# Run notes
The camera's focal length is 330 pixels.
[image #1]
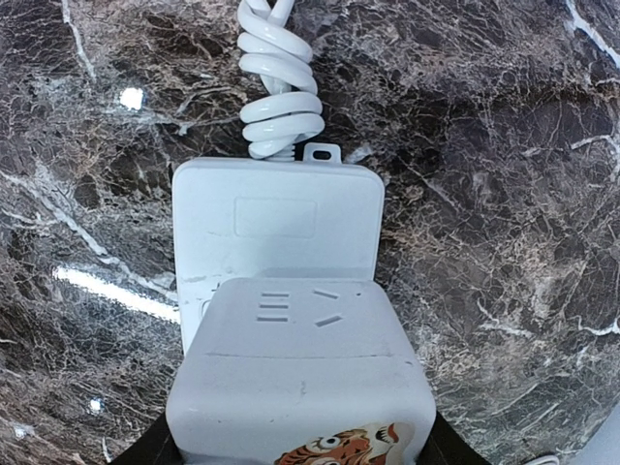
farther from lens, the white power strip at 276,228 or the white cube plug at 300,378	white power strip
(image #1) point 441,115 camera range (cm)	13.8
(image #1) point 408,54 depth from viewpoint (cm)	13.0
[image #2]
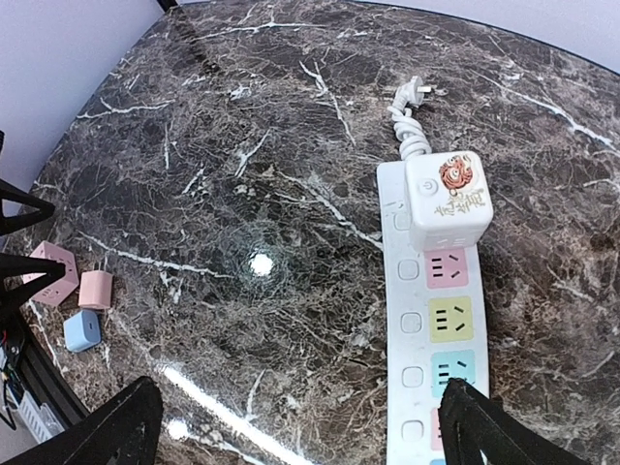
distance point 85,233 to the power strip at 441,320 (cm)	45.9
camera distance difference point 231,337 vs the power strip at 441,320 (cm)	7.0
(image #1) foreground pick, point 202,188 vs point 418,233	point 202,188
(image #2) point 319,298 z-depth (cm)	29.4
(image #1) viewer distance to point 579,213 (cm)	15.3
